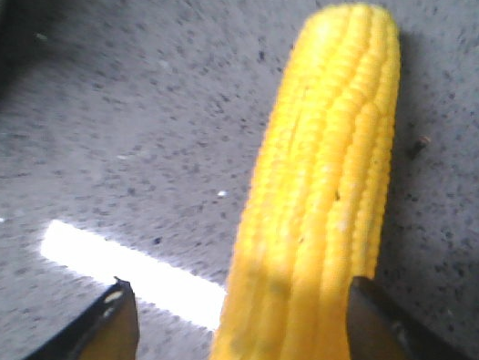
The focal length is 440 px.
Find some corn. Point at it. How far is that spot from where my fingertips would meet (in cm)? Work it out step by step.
Where the fingertips would meet: pixel (242, 310), depth ≈ 11.7 cm
Corn: pixel (318, 218), depth ≈ 15.3 cm
Ahead = object depth - fingertip depth = 15.3 - 11.7 = 3.6 cm
Right of the fingertips ≈ 2.6 cm
Down from the fingertips ≈ -2.2 cm
Straight-line distance = sqrt(ahead^2 + right^2 + down^2) = sqrt(3.6^2 + 2.6^2 + (-2.2)^2) = 5.0 cm
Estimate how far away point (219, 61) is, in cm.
21.8
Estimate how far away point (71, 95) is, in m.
0.232
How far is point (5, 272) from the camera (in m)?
0.223
